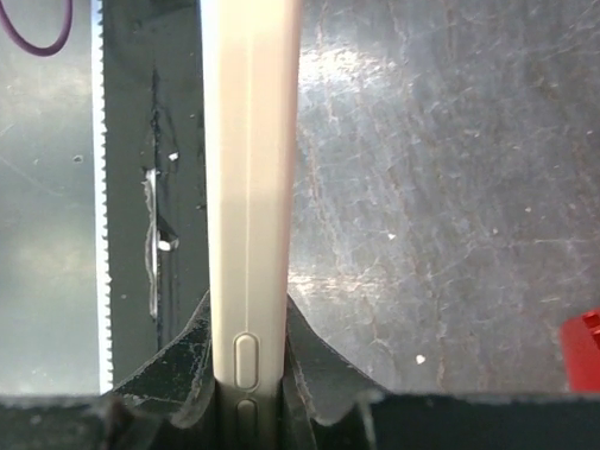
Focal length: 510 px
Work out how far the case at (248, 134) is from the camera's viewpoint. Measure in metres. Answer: 0.066
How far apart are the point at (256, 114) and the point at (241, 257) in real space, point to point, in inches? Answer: 0.8
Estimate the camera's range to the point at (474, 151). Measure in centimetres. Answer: 38.3
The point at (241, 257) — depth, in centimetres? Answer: 7.5
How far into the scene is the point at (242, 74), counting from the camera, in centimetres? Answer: 6.2
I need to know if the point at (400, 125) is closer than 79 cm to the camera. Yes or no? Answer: yes
